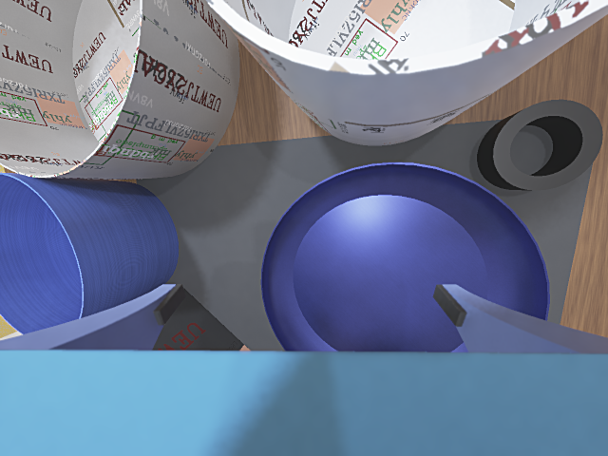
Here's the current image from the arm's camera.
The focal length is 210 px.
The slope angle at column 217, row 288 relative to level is 0 deg.
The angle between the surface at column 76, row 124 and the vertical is 5 deg.
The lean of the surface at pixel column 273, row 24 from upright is 3 deg.
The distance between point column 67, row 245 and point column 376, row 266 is 13 inches.
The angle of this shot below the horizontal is 72 deg.
